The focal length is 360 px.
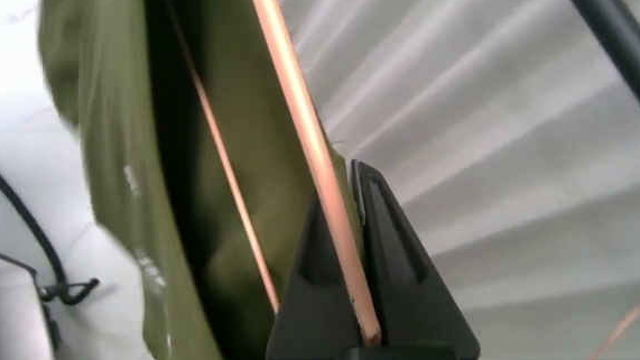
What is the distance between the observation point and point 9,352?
653mm

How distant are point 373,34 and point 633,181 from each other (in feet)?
2.91

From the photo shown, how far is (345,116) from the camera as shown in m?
1.47

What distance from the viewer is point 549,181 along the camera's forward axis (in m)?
0.89

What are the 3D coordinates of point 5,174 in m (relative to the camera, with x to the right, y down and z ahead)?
(-0.853, -0.015, 0.959)

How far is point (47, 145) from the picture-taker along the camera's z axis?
1043 mm

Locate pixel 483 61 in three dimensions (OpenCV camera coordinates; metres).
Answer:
(0.440, -0.319, 0.972)

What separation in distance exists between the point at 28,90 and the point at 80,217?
43.5 centimetres

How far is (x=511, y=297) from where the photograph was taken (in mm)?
997

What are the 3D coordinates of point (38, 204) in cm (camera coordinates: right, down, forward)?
(-77.0, 6.8, 97.2)

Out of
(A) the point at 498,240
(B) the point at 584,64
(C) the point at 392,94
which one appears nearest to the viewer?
(B) the point at 584,64

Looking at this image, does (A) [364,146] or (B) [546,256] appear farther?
(A) [364,146]

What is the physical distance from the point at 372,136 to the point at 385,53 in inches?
11.75

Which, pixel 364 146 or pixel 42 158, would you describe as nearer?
pixel 42 158

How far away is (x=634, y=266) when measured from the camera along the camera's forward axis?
77.3cm

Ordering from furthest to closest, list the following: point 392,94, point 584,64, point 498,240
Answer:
point 392,94 → point 498,240 → point 584,64

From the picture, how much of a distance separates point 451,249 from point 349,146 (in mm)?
572

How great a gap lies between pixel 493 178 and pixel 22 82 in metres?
1.42

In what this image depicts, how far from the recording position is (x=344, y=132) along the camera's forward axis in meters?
1.49

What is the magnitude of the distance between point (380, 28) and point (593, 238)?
903 millimetres

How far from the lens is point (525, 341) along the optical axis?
992 millimetres

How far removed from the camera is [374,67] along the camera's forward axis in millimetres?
1333

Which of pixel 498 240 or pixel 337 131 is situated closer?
pixel 498 240
